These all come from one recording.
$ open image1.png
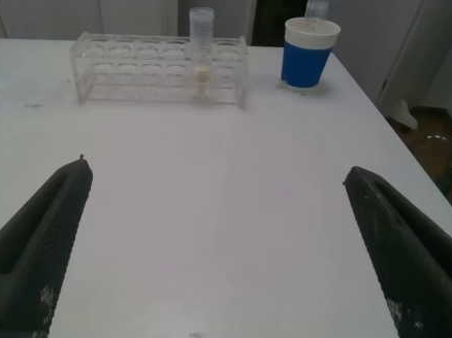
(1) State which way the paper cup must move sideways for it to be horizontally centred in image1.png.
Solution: left
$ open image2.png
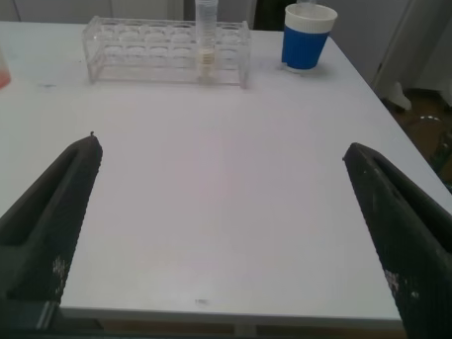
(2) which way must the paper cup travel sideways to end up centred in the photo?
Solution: left
